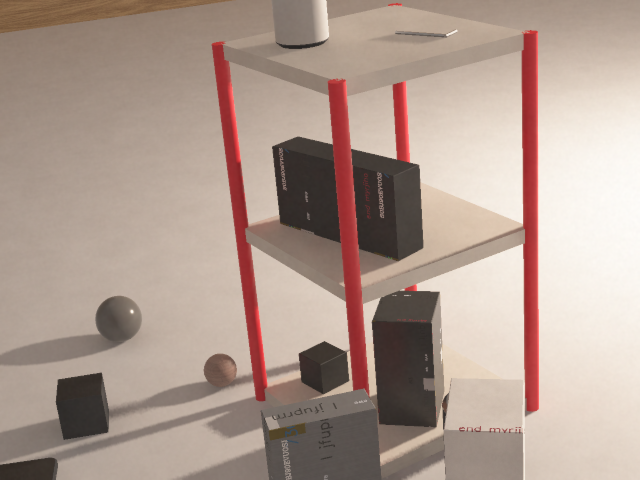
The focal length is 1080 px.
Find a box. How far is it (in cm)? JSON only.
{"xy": [409, 358], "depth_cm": 112.4}
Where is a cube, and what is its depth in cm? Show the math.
Pixel: (82, 406)
Opposite edges: (77, 376), (87, 435)
Apparent span = sqrt((87 - 77)^2 + (435 - 376)^2) = 60 px
Physical span ≈ 6.9 cm
Depth = focal length * physical span / apparent span = 1080 * 6.9 / 60 = 124.2 cm
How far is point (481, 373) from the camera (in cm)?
124.5
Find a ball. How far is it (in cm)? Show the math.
Pixel: (118, 318)
Opposite edges: (95, 319), (141, 319)
Apparent span = 141 - 95 = 46 px
Physical span ≈ 5.9 cm
Depth = focal length * physical span / apparent span = 1080 * 5.9 / 46 = 138.5 cm
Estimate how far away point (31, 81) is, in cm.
277.5
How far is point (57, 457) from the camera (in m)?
1.188
